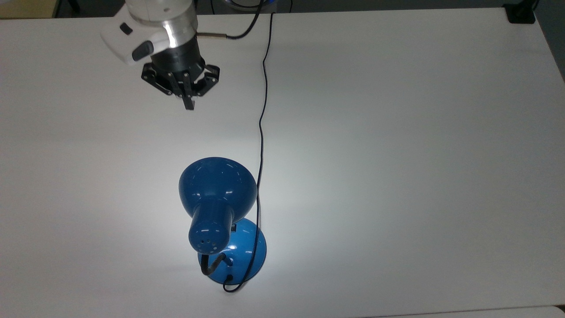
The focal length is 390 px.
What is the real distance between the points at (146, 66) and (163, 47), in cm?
12.7
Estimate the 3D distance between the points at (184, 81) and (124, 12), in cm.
14.5
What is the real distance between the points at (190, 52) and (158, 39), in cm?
6.6
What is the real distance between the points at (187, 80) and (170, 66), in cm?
5.5
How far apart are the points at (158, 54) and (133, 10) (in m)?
0.08
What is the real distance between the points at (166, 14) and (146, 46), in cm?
5.2
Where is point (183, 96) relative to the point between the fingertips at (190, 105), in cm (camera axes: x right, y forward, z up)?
-0.3, -3.5, 1.2
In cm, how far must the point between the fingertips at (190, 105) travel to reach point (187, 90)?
5.9
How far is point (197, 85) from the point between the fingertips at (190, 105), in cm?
5.9
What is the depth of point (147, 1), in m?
0.48
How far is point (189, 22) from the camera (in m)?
0.54
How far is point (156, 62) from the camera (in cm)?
58.8
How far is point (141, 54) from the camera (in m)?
0.53
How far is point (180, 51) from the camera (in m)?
0.57
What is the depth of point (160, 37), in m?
0.52
